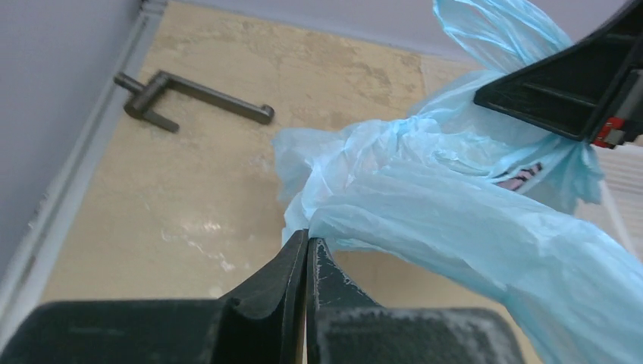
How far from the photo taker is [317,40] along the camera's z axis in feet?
2.179

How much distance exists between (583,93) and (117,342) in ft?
0.898

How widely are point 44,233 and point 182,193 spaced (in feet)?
0.536

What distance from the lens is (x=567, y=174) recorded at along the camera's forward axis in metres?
0.235

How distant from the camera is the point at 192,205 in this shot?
17.20 inches

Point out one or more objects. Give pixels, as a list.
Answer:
- film (455, 220)

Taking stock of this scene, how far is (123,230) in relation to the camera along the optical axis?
15.82 inches

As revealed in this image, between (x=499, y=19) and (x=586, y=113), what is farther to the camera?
(x=499, y=19)

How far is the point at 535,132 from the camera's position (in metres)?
0.241

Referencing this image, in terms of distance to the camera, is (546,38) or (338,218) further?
(546,38)

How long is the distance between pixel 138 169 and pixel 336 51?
1.413 ft

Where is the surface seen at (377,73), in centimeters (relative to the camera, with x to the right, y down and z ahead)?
(10.4, -22.6, 65.6)

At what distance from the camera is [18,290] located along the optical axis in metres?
0.360

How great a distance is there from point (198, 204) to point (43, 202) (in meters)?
0.195

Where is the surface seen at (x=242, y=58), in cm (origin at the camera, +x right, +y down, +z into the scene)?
(-15.4, -23.1, 59.1)

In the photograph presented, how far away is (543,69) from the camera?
0.222 m

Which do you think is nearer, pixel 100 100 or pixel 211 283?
pixel 211 283

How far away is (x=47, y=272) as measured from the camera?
1.204 ft
